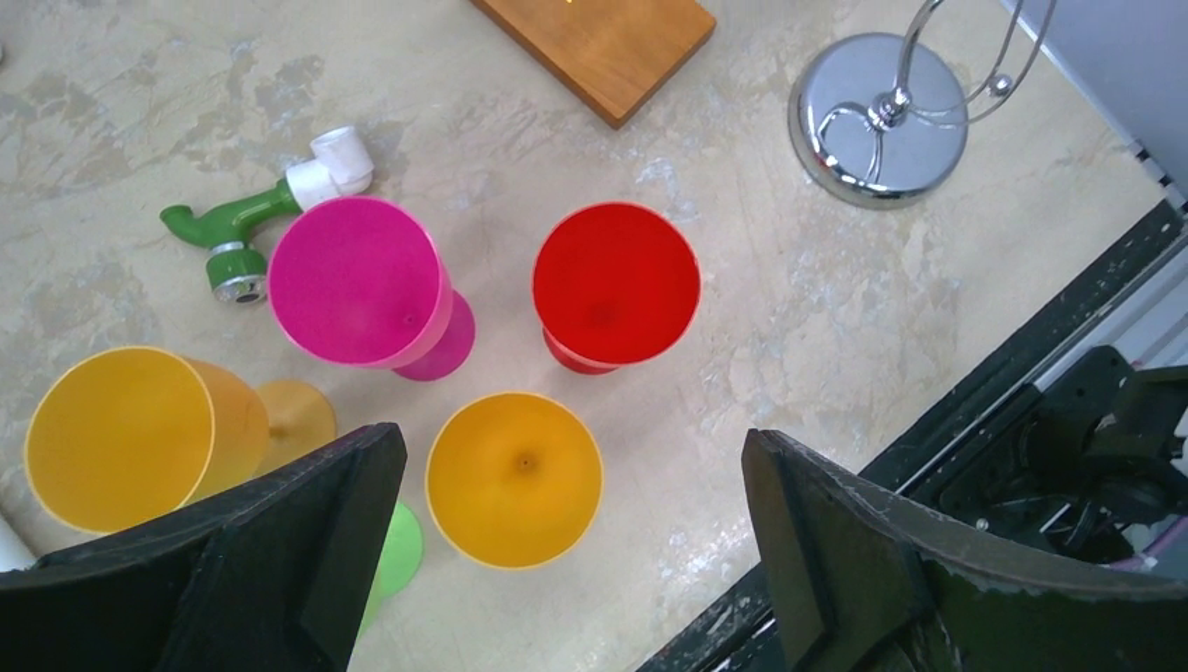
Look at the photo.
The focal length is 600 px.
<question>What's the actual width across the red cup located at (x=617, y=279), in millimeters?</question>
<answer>Around 83 mm across.</answer>
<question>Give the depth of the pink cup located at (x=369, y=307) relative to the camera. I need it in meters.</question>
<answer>Depth: 0.368 m.</answer>
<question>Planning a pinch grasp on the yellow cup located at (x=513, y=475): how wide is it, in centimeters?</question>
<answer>Close to 8.4 cm.</answer>
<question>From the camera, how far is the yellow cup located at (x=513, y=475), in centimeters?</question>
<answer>Its depth is about 37.5 cm.</answer>
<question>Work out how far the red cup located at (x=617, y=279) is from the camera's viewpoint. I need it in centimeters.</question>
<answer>34.4 cm from the camera.</answer>
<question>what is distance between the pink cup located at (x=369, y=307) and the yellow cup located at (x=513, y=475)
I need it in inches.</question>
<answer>They're about 5.4 in apart.</answer>
